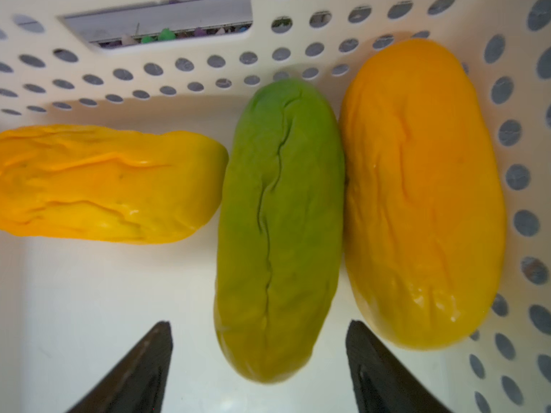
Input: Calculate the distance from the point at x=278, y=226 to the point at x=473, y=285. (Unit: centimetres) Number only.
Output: 6.8
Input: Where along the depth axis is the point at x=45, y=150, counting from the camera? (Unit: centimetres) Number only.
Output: 9.2
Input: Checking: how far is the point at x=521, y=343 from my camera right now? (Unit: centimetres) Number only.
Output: 9.4
